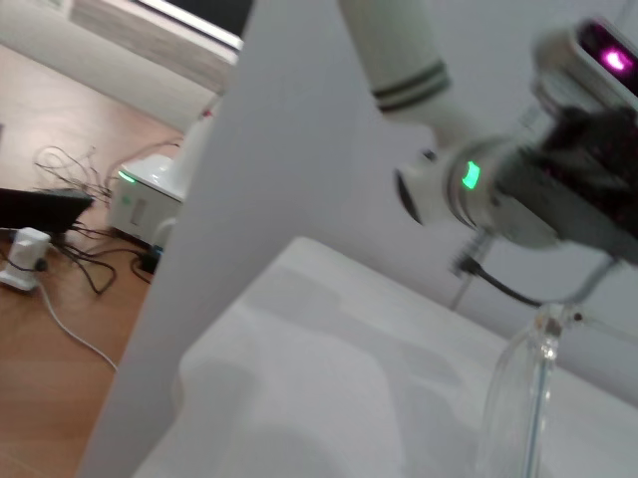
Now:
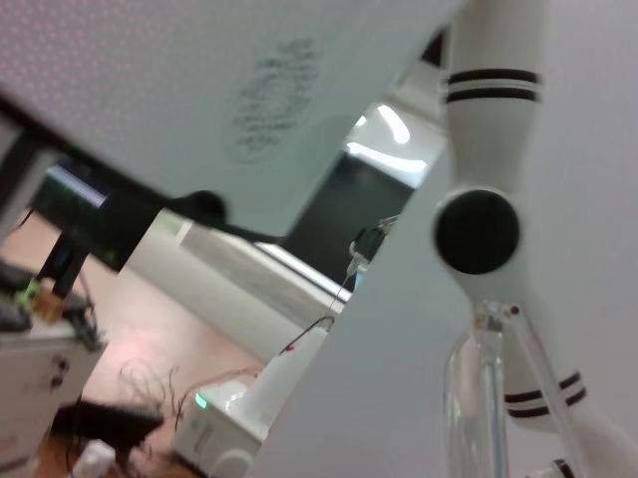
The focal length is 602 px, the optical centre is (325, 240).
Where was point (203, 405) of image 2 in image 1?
[131, 181]
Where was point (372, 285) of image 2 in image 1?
[271, 16]
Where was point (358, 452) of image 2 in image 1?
[280, 191]
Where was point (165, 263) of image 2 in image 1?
[54, 39]
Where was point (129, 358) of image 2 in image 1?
[39, 145]
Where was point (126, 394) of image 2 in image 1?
[47, 181]
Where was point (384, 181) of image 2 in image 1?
out of view
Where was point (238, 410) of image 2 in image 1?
[168, 181]
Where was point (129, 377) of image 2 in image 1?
[45, 165]
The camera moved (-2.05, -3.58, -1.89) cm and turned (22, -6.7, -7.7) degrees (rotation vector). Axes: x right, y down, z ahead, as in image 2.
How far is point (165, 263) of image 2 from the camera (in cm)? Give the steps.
Same point in image 1: (54, 39)
Lens distortion: small
With the camera's turn undone = (54, 39) rotated by (-22, 6.7, 7.7) degrees = (159, 254)
Shift in y = 254 - 263 = -9 px, too small to triangulate
Depth ~ 332.5 cm
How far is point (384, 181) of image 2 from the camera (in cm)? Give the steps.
Same point in image 1: out of view, so can't triangulate
Depth ~ 359.7 cm
